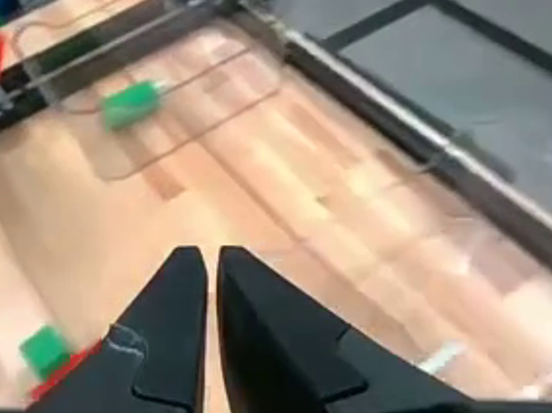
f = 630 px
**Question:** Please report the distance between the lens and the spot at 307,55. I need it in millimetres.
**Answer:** 687

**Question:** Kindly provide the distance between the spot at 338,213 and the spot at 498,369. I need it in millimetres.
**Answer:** 174

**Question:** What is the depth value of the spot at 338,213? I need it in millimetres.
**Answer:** 582

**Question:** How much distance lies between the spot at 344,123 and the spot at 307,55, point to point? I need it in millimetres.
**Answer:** 94

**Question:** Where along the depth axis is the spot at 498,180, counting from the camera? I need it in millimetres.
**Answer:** 583

